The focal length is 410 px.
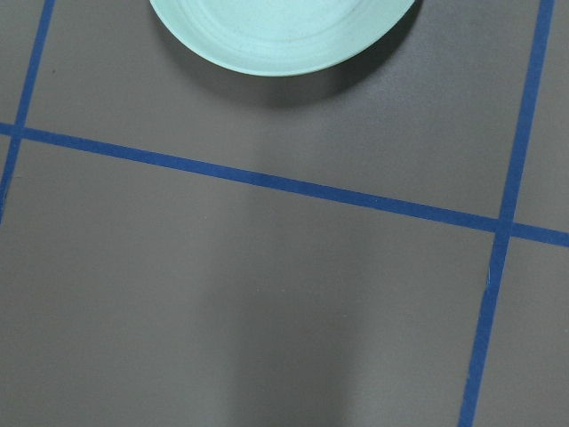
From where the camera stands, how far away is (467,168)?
30.4 centimetres

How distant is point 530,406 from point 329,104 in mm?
264

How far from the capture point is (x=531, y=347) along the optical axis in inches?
11.50

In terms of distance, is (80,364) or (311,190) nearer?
(311,190)

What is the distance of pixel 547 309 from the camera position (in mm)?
292

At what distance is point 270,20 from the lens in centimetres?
32.6

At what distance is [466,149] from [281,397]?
9.21 inches

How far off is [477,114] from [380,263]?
133 mm

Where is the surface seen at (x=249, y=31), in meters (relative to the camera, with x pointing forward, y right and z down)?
(0.326, -0.028, -0.143)

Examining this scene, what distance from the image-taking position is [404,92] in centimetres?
31.4

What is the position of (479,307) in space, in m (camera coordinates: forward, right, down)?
(0.298, 0.142, 0.069)

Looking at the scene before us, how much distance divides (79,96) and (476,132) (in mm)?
325

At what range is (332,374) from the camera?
1.021 feet

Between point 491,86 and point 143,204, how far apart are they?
28.6 centimetres

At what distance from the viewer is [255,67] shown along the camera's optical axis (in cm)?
30.4

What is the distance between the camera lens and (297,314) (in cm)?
31.7

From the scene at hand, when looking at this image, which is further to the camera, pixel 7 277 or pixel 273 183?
pixel 7 277

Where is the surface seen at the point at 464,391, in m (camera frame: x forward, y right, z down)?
(0.297, 0.130, 0.131)

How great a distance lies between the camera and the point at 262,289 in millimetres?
322

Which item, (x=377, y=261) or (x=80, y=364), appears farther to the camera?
(x=80, y=364)

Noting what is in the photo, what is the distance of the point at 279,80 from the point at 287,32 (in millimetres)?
37
